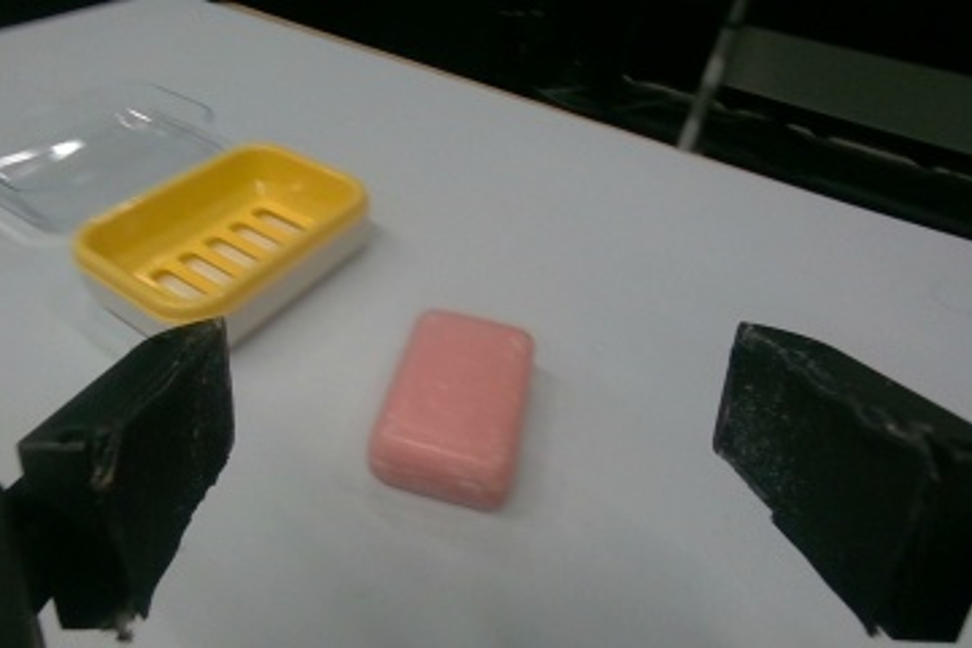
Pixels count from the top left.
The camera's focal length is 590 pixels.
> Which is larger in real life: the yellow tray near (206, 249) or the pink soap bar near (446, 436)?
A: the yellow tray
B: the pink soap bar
A
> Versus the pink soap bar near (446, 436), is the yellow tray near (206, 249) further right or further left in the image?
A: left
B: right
A
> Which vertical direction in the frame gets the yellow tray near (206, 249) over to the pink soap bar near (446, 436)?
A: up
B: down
B
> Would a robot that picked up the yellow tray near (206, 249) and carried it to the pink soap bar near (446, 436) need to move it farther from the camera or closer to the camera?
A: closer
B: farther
A
